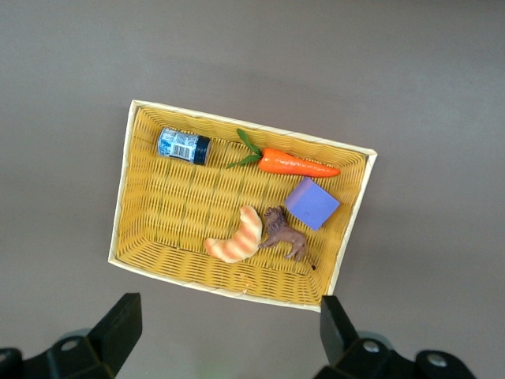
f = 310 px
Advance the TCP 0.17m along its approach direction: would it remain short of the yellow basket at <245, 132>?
yes

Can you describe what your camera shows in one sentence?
A wicker basket on a plain grey surface holds a toy carrot, a purple block, a brown animal figurine, a curved striped toy food item and a small blue-labelled container, with two black gripper fingers at the bottom edge.

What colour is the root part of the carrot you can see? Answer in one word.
Orange

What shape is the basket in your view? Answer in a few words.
Rectangular, with an open top

